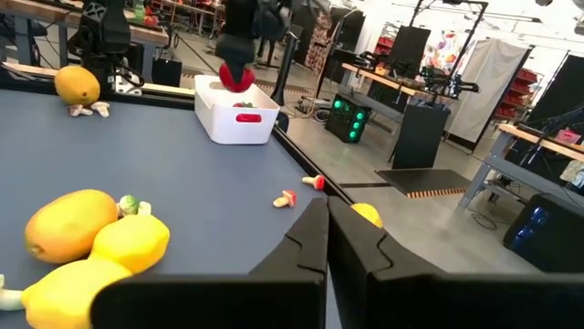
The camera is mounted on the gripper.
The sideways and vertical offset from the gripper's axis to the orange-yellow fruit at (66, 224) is 20 cm left and 8 cm down.
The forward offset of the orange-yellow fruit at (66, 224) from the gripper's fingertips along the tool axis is 12 cm.
